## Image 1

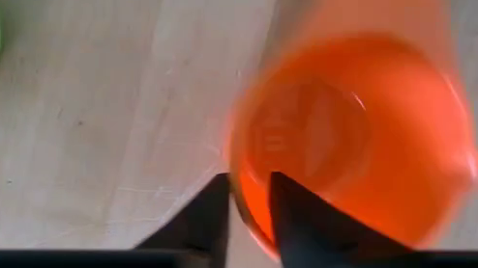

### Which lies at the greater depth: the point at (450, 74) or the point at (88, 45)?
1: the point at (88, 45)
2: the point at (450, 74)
2

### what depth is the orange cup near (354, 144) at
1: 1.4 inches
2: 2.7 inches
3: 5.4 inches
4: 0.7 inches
3

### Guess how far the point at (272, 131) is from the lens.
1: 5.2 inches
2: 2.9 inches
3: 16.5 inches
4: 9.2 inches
1

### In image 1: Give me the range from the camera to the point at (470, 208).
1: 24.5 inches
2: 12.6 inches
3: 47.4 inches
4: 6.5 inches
4

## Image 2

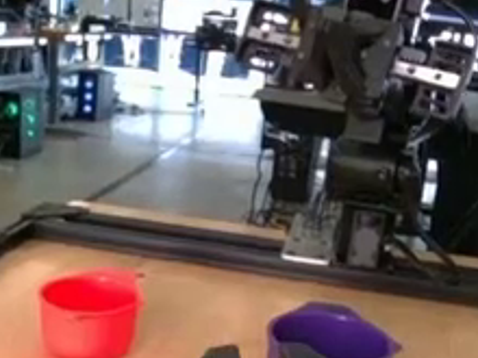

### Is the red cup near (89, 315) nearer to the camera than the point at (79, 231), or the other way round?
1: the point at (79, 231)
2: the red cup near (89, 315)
2

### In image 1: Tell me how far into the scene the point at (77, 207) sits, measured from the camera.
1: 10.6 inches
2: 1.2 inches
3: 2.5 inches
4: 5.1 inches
4

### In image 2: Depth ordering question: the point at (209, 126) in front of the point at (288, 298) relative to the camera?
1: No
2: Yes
1

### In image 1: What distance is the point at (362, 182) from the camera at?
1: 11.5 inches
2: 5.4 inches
2

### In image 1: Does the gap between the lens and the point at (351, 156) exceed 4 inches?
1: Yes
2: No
1

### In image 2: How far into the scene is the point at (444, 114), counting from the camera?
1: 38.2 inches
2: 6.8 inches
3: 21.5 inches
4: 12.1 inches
3

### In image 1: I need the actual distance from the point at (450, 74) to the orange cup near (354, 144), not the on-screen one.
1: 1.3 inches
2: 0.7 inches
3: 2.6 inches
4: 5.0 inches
3

